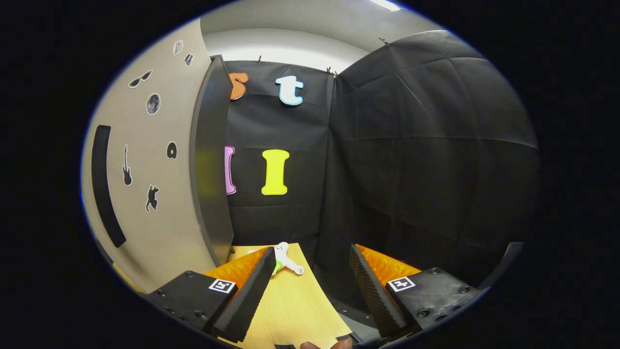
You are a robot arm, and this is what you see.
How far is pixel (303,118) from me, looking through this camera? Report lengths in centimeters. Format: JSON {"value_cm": 99.5}
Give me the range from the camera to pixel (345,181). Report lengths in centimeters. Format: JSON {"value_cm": 97.0}
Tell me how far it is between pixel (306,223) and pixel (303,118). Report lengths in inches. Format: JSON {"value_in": 34.6}
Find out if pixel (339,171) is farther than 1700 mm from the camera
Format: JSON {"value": false}
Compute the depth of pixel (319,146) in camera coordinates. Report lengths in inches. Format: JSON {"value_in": 42.9}
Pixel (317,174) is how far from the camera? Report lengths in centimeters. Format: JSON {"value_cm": 112.1}
